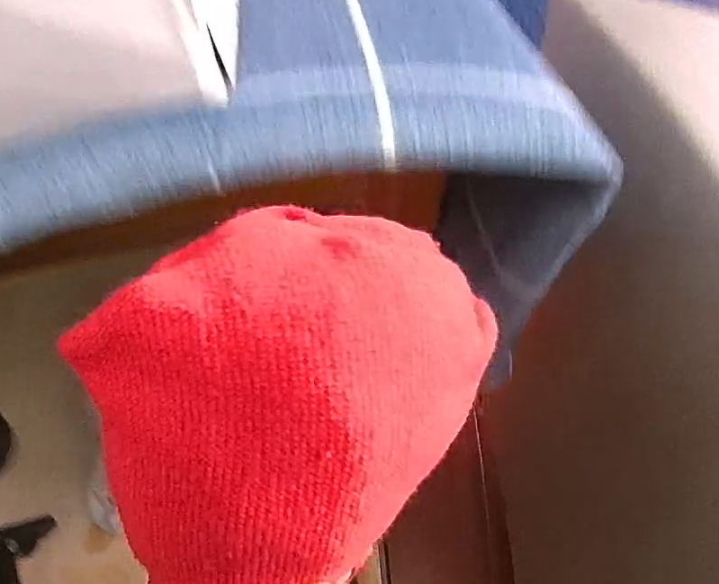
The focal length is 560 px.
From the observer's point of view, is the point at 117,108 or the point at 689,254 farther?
the point at 689,254

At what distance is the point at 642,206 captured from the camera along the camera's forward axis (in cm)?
23.3

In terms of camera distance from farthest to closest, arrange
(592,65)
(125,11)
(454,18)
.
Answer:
(592,65) > (454,18) > (125,11)

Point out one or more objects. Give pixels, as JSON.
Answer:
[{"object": "knitted garment", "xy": [279, 451]}]

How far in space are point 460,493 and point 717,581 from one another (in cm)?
47.4

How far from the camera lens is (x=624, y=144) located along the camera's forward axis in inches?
9.11

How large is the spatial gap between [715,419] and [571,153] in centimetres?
13.7

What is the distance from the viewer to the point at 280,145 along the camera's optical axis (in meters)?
0.135

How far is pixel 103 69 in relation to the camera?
0.130 metres

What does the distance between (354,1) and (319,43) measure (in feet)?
0.094

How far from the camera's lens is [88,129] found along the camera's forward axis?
13.9 cm

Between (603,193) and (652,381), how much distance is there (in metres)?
0.142

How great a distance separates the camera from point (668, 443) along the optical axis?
8.99 inches

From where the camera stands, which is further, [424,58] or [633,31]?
[633,31]

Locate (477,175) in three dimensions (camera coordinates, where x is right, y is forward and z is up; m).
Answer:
(0.049, 0.222, 0.049)

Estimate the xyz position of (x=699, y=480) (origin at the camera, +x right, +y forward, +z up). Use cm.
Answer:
(15.4, 20.2, -7.1)

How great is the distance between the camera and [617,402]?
10.97 inches

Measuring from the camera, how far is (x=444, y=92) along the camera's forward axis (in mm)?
144
